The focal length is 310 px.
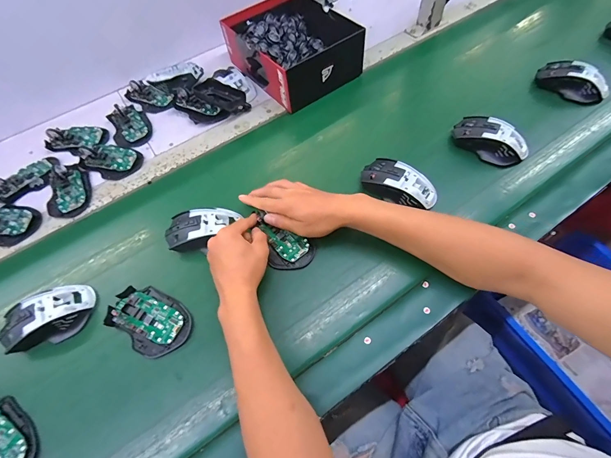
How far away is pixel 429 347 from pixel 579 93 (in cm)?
52.2

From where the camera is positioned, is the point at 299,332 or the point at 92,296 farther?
the point at 92,296

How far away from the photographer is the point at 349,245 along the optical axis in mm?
444

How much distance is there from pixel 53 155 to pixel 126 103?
6.75 inches

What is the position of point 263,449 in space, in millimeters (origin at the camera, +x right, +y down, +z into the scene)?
(-41, 211, 296)

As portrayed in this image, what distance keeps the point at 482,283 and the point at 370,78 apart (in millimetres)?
464

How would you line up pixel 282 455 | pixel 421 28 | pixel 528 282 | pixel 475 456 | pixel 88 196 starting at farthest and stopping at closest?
1. pixel 421 28
2. pixel 88 196
3. pixel 475 456
4. pixel 528 282
5. pixel 282 455

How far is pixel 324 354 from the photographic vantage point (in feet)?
1.254

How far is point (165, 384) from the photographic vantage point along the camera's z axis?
1.229 feet

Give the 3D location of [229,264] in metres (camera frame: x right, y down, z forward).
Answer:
(-0.091, 0.043, 0.371)

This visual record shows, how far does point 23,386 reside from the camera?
0.386 meters

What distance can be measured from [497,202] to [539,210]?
6.3cm

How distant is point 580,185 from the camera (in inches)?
18.65

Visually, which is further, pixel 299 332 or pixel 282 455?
pixel 299 332

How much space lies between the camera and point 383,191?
1.526 feet

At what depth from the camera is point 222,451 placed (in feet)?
1.128

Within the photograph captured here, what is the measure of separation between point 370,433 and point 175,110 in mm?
679

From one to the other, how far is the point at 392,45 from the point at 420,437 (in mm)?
740

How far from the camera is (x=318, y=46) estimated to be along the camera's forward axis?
67.7 cm

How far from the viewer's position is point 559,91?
1.835 feet

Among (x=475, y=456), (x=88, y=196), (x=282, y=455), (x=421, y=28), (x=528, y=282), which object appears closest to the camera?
(x=282, y=455)

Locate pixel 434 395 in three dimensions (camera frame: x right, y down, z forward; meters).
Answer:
(0.203, 0.263, 0.488)

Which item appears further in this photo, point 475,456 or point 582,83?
point 582,83
